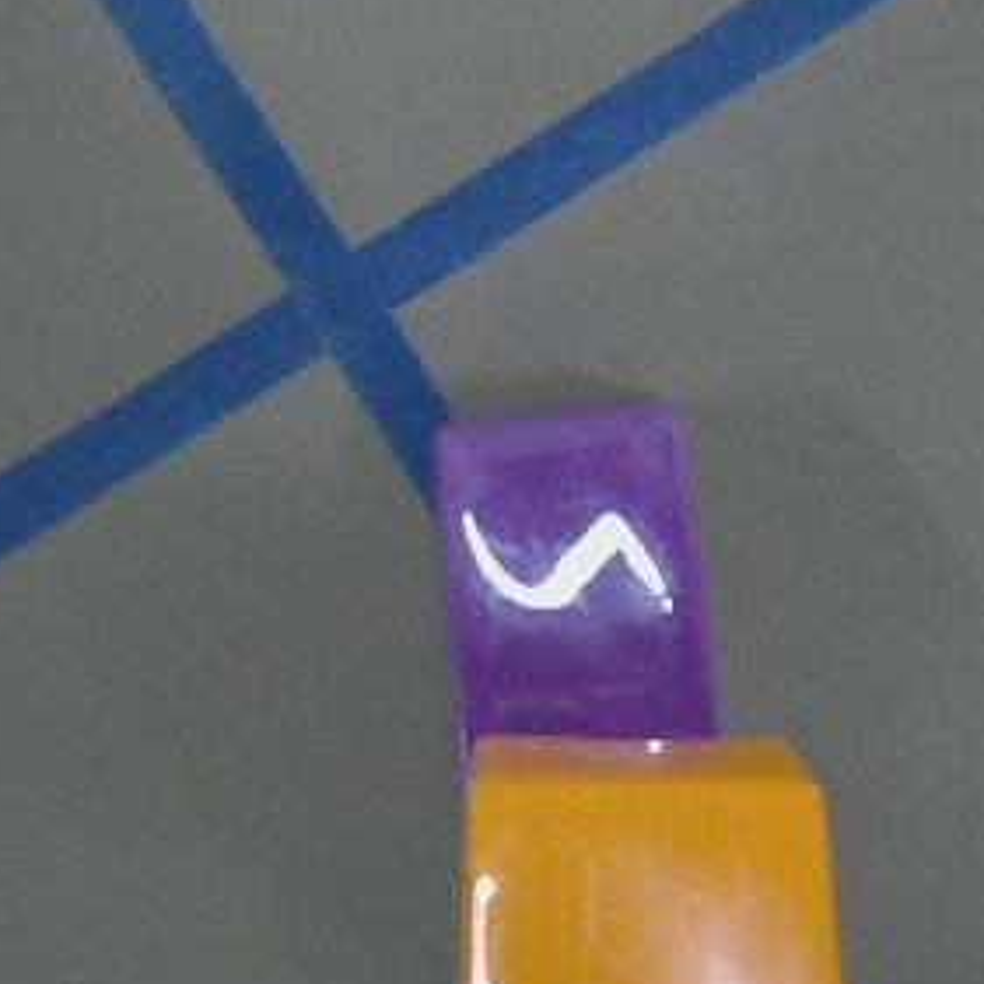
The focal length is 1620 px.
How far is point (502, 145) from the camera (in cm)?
22.0
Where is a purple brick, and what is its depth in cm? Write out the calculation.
Location: (569, 537)
Edge pixels: (445, 594), (699, 567)
Span in the image = √((699 − 445)² + (594 − 567)²) = 255 px
Actual span ≈ 3.1 cm
Depth = focal length × actual span / span in the image = 1620 × 3.1 / 255 = 19.7 cm
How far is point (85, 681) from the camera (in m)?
0.221
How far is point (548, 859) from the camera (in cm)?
14.8
